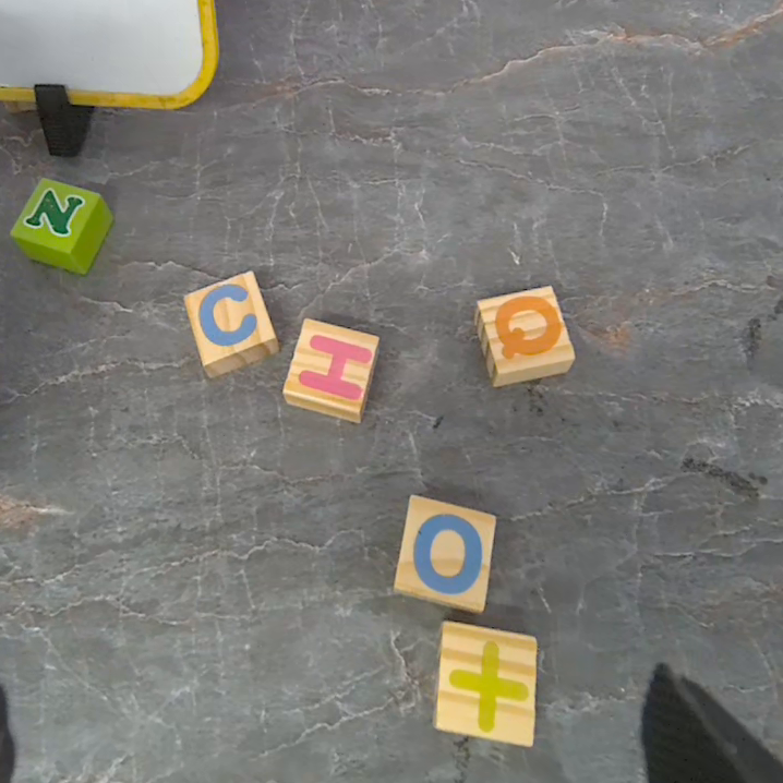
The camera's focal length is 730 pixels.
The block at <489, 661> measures 3.0cm across.
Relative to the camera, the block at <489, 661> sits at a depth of 23.1cm.
